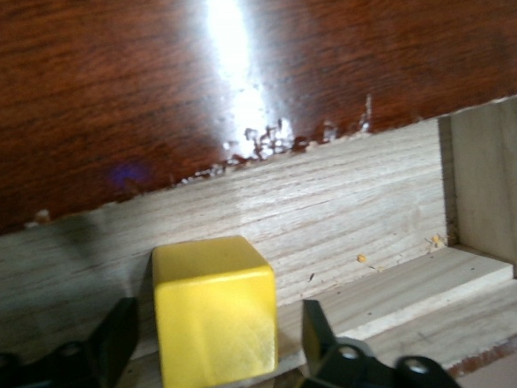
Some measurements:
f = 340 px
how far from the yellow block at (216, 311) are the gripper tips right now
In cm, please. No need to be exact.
~3cm
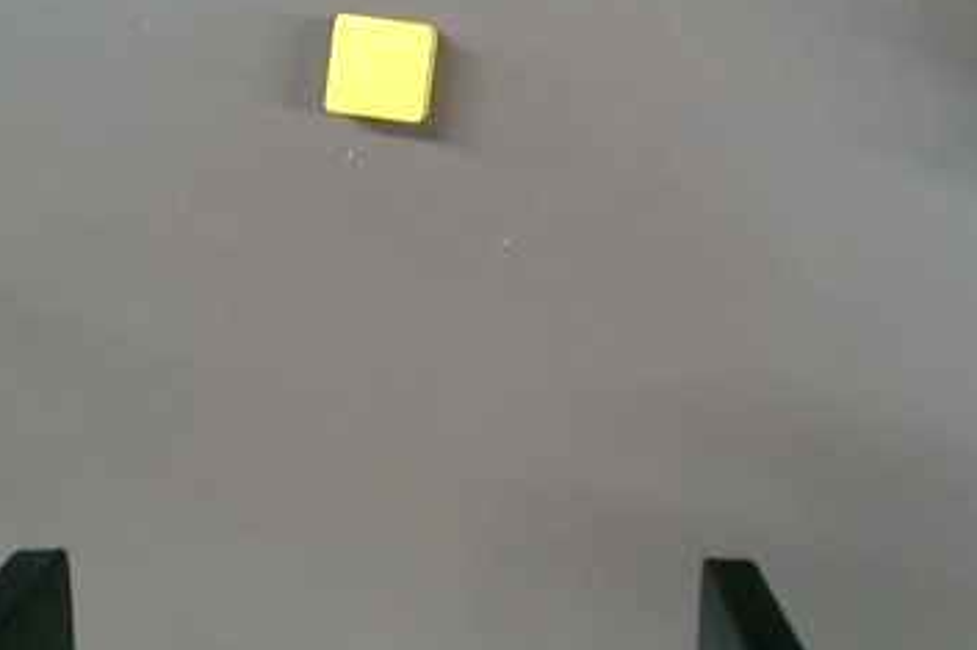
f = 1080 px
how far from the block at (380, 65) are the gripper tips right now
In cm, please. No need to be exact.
~39cm
